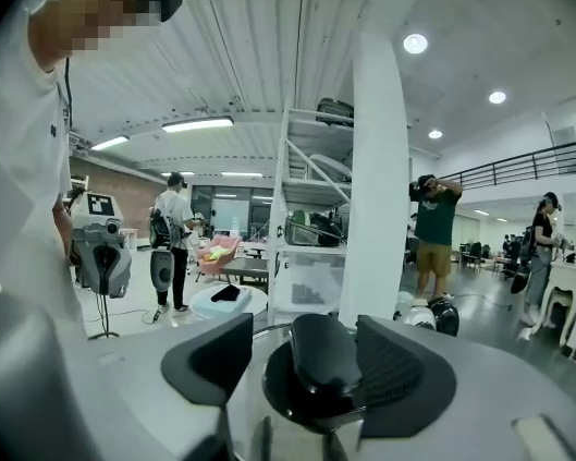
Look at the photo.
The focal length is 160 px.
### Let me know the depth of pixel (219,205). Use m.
5.96

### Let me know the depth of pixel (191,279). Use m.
2.96

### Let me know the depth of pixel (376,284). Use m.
0.74

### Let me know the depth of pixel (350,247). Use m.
0.89

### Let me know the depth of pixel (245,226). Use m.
5.98

